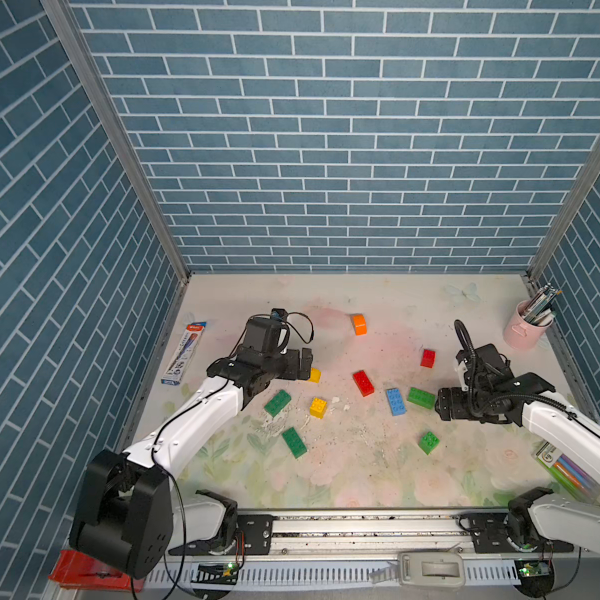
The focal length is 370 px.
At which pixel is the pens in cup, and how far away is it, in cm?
(539, 310), 98.2 cm
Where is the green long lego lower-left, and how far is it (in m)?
(291, 437), 0.872 m
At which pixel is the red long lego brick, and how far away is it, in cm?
(365, 386), 96.2 cm
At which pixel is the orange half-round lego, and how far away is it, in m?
(358, 320), 1.102 m
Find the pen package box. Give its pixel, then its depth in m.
(189, 340), 1.046 m
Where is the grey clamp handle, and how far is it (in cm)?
(427, 568), 69.5 cm
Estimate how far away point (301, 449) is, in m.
0.857
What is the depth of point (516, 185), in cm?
102.7
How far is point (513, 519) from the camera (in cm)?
67.2
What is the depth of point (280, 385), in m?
0.973
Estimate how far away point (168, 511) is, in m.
0.437
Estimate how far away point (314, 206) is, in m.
1.077
